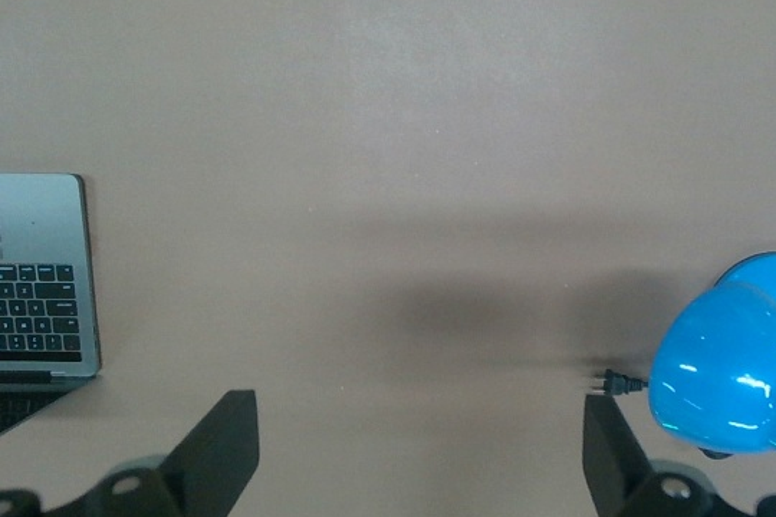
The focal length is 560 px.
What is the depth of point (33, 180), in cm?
54.2
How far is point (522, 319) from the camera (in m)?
0.570
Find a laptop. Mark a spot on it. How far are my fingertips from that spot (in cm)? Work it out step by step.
Where the fingertips would meet: pixel (426, 407), depth ≈ 16.4 cm
Laptop: pixel (49, 332), depth ≈ 56.6 cm
Ahead = object depth - fingertip depth = 56.6 - 16.4 = 40.2 cm
Right of the fingertips ≈ -41.5 cm
Down from the fingertips ≈ 7.2 cm
Distance = √(ahead² + right² + down²) = √(40.2² + (-41.5)² + 7.2²) = 58.2 cm
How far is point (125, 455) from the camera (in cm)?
59.4
